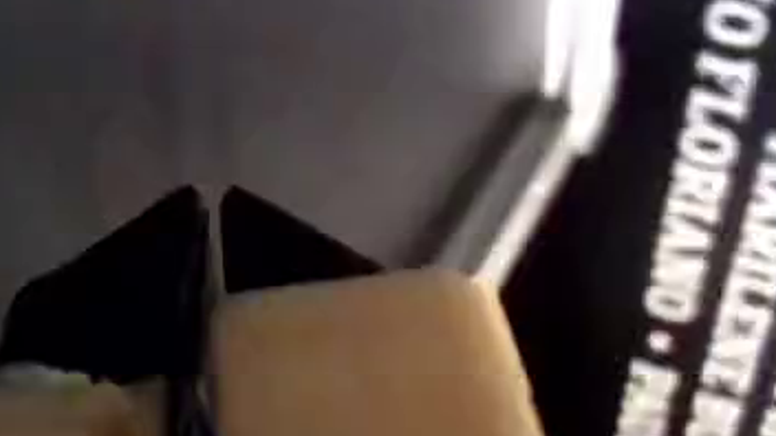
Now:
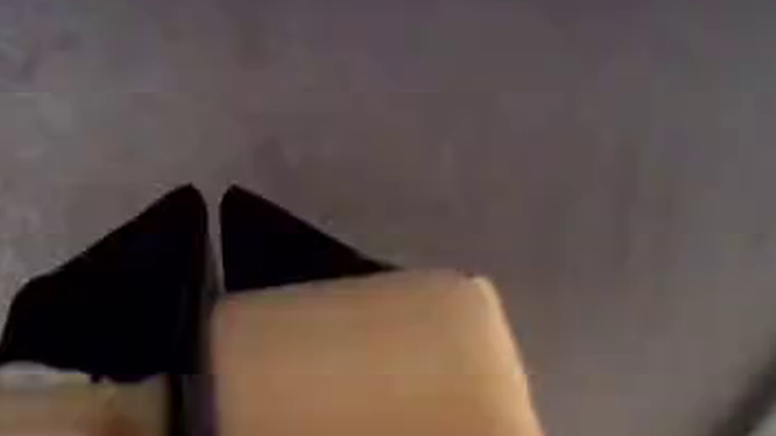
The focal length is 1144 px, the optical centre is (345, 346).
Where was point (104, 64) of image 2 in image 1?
out of view
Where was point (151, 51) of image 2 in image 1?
out of view
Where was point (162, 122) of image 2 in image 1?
out of view
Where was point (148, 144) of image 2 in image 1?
out of view
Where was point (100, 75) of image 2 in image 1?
out of view
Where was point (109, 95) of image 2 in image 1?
out of view
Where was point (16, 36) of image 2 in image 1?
out of view
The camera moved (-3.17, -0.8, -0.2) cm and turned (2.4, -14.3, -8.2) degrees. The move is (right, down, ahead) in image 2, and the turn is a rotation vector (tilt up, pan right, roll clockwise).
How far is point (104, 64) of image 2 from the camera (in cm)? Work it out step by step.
In image 1: out of view, so can't triangulate
Depth by eye ≈ 24.3 cm
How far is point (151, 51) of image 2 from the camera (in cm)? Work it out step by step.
In image 1: out of view, so can't triangulate
Depth by eye ≈ 24.8 cm
